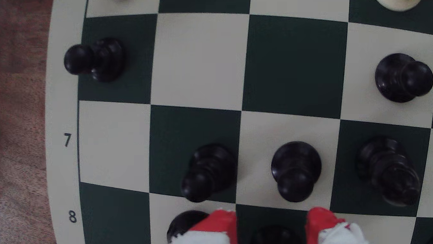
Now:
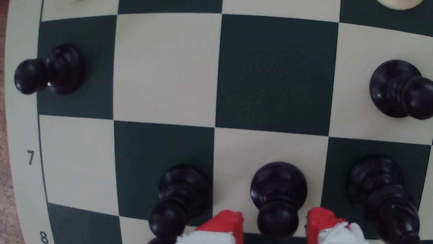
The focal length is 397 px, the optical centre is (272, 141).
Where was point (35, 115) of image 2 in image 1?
[75, 101]
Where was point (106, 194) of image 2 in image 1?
[138, 172]
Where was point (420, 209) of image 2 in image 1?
[423, 188]
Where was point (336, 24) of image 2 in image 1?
[346, 23]
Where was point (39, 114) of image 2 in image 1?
[79, 100]
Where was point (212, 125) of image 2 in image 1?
[240, 108]
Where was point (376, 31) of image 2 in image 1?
[379, 29]
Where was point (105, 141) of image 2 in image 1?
[141, 123]
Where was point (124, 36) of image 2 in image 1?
[163, 31]
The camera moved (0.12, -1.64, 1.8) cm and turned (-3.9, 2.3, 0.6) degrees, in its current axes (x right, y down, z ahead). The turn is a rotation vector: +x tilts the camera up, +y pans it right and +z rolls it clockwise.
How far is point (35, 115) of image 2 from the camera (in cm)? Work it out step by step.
Same point in image 1: (75, 101)
Lens distortion: too large to triangulate
Depth ~ 12.6 cm
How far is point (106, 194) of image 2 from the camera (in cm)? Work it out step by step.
Same point in image 1: (138, 172)
Lens distortion: too large to triangulate
Depth ~ 13.2 cm
